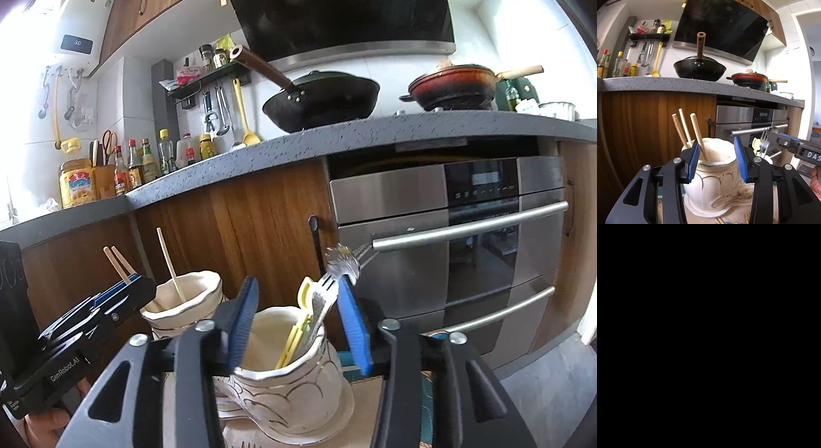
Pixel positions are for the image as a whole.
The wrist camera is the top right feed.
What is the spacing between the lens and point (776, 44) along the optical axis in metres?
0.94

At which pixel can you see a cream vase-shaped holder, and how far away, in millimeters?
(716, 186), 114 millimeters

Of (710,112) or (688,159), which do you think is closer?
(688,159)

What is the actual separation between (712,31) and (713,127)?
85.7 cm

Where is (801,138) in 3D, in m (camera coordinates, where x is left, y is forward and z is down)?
(-0.987, 0.795, 0.285)

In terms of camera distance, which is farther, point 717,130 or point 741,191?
point 717,130

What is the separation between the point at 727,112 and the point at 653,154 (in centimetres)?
33.8

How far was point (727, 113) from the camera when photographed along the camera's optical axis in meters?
0.44

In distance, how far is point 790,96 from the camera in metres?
0.84

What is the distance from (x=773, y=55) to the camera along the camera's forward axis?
3.610ft

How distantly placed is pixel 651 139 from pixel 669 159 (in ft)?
0.35

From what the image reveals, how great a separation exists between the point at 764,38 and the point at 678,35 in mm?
971

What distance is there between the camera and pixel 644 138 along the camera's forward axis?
12.54 inches

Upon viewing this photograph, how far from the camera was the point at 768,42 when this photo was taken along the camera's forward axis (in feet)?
3.21

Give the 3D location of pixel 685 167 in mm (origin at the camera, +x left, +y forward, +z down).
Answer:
(20, 75, 44)

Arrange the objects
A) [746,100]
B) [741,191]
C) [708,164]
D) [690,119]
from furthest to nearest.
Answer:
[746,100] > [690,119] > [741,191] > [708,164]

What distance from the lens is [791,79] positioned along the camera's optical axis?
35.56 inches

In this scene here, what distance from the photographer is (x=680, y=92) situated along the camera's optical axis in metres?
0.35
